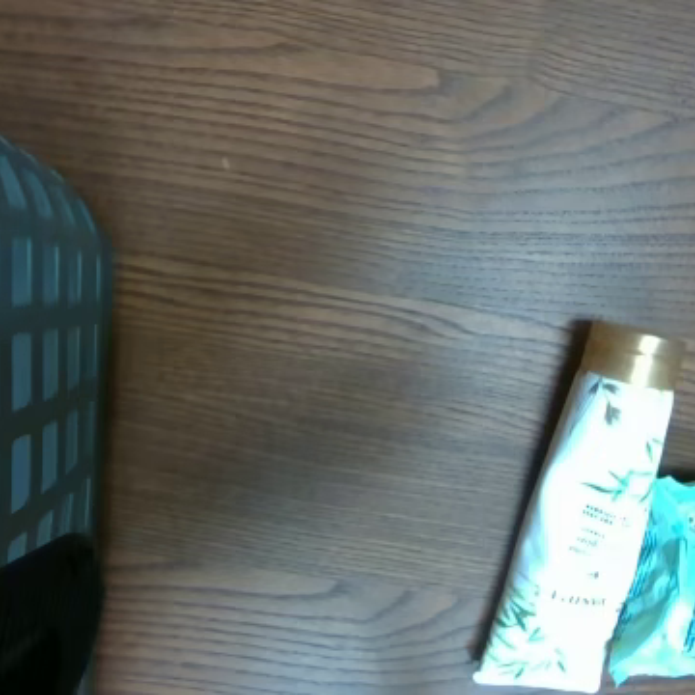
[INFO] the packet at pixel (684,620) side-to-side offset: 5.4 inches to the right
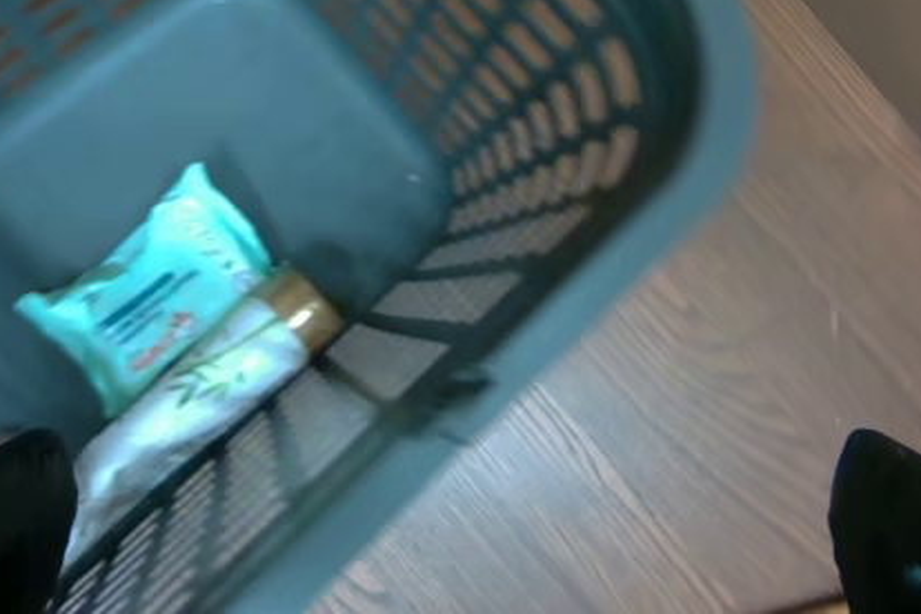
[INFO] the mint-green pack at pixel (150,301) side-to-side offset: 6.3 inches to the left
